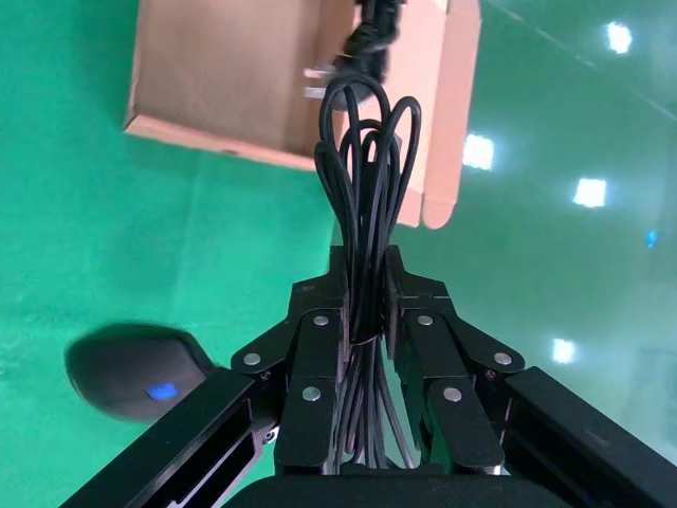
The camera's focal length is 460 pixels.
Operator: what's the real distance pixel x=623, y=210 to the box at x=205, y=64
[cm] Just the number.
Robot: 76.8
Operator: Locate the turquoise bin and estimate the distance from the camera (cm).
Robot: Turquoise bin not found
